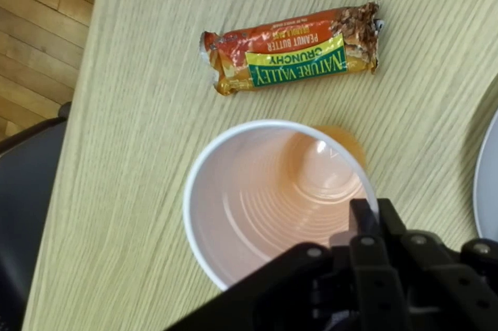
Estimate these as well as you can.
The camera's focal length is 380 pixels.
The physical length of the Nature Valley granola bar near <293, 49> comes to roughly 0.118 metres.
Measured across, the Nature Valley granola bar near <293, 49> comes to 0.041 metres.
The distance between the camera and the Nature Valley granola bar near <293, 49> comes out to 0.261 metres.
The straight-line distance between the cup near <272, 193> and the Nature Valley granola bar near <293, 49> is 0.100 metres.
